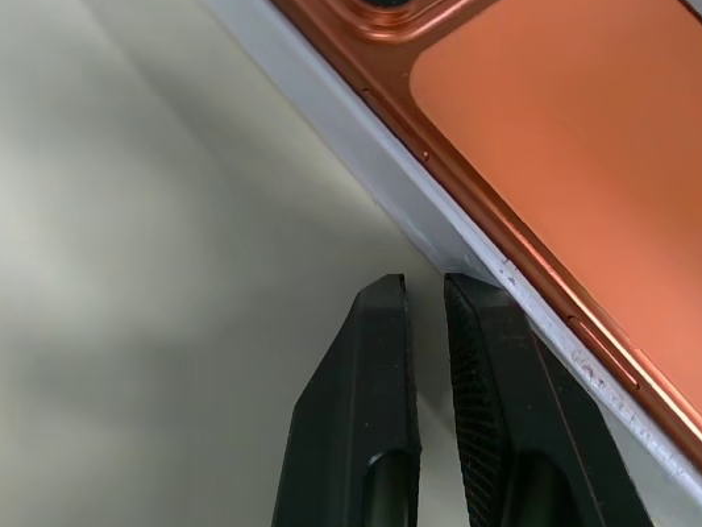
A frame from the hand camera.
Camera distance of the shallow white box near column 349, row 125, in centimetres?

9.3 centimetres

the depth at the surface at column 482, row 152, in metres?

0.085 metres

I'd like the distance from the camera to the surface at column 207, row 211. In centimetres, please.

10.6 centimetres

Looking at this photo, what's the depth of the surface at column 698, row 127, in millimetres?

93 millimetres

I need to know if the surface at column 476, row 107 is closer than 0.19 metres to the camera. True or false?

true

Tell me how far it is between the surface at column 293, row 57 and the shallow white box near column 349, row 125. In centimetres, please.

1.6 centimetres

